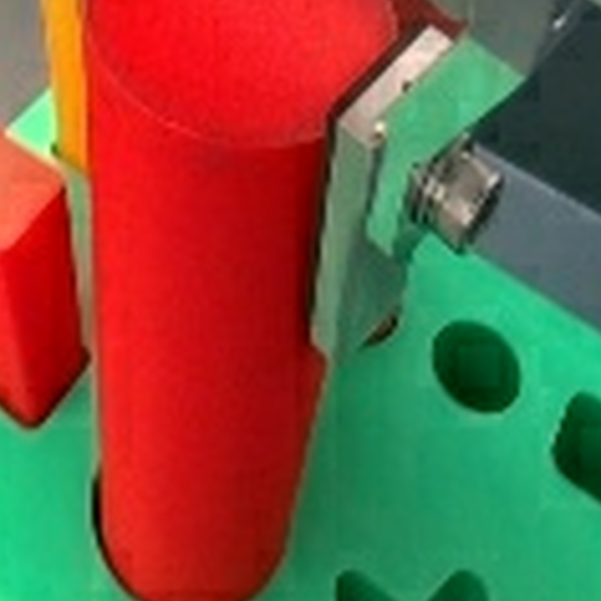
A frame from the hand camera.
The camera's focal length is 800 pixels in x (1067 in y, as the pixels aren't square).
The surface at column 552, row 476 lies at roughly 9 inches from the camera.
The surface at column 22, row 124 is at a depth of 11 inches.
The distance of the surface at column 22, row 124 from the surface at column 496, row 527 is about 7 inches.
